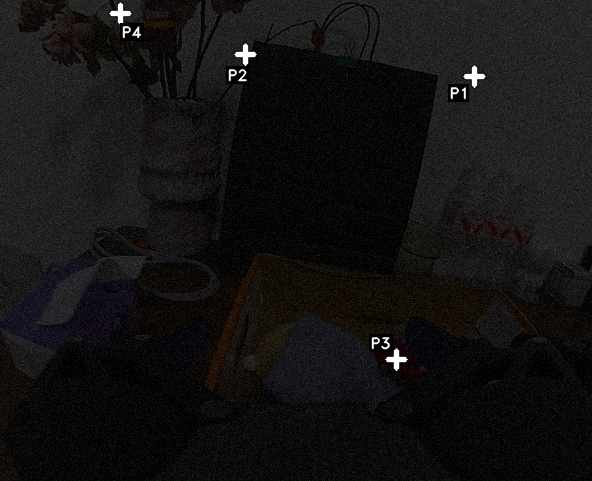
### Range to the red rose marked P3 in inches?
9.8

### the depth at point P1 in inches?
16.7

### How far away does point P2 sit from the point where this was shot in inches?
17.5

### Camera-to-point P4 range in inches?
15.9

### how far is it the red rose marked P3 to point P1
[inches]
19.2

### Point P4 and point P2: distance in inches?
11.5

